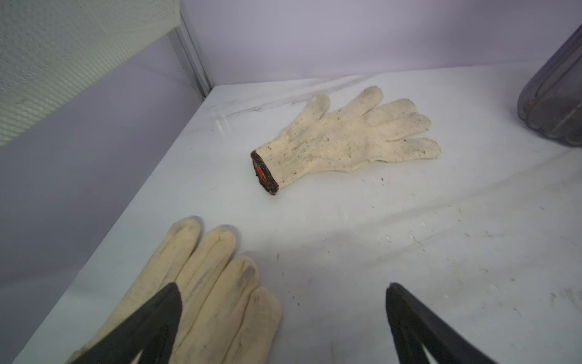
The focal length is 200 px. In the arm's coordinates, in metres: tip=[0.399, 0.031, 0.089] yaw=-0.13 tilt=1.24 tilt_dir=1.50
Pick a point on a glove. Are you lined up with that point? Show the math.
Glove: at (208, 271)
Going straight down, the gripper lands at: (303, 328)
Gap right in the picture ≈ -0.079 m
Gap up in the picture ≈ 0.039 m
Picture right, in the arm's axes = (cos(yaw), sin(yaw)) = (cos(-0.13), sin(-0.13)) = (0.992, -0.130)
Picture up, in the arm's axes = (-sin(yaw), cos(yaw)) = (0.130, 0.992)
Move = gap right × picture right + gap up × picture up = -0.079 × (0.992, -0.130) + 0.039 × (0.130, 0.992) = (-0.073, 0.049) m
Goal = tip + move = (0.399, 0.031) + (-0.073, 0.049) = (0.326, 0.080) m
Distance to move = √((-0.073)² + 0.049²) = 0.088 m
Lined up (within 0.02 m)? 0.088 ≥ 0.02, so no
